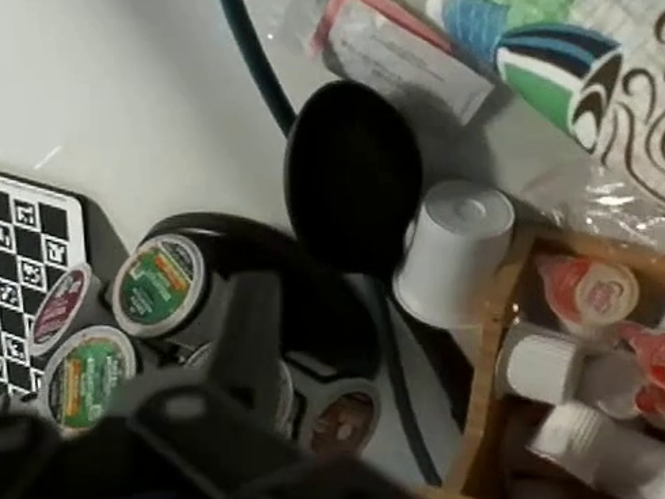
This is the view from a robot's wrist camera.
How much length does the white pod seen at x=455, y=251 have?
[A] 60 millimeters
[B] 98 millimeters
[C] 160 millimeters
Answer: A
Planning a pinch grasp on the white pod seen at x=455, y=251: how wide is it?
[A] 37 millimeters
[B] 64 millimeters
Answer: A
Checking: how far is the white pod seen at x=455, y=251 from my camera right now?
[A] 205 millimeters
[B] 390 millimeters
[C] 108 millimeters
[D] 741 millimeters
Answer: B
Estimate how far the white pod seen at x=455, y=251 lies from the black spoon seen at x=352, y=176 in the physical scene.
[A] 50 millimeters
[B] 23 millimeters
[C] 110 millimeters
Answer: A
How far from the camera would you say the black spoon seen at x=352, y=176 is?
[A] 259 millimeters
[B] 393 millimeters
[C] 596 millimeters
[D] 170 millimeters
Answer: B
